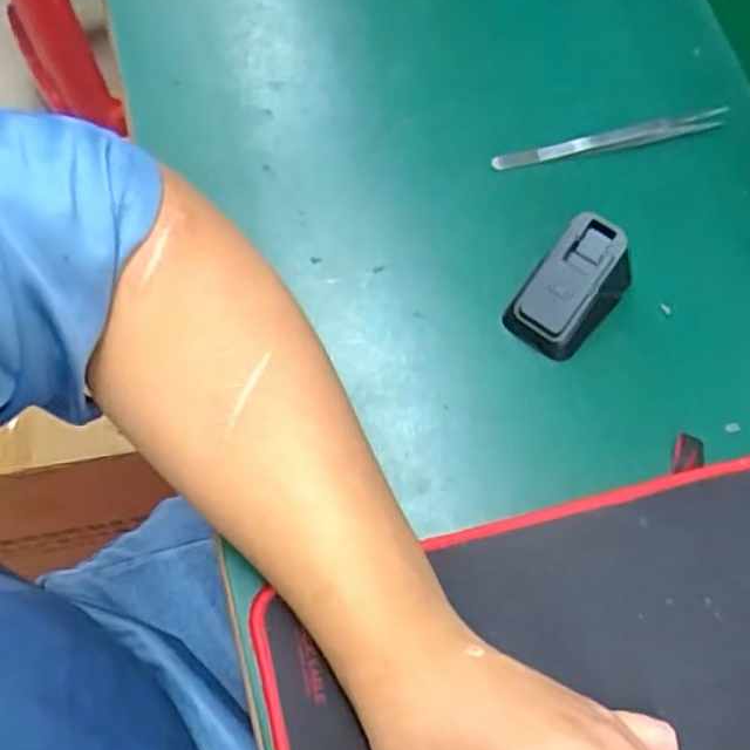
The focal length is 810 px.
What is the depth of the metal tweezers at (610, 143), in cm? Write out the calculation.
Edge pixels: (490, 167), (726, 116)
Actual size parallel to the image plane ≈ 13.6 cm
Size in the image = √((726 - 490)² + (167 - 116)²) = 241 px
Depth = focal length · actual size / size in the image = 810 · 13.6 / 241 = 45.7 cm
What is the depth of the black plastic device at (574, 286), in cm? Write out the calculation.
Edge pixels: (619, 227), (530, 346)
Actual size parallel to the image plane ≈ 7.5 cm
Size in the image = √((619 - 530)² + (346 - 227)²) = 149 px
Depth = focal length · actual size / size in the image = 810 · 7.5 / 149 = 40.8 cm
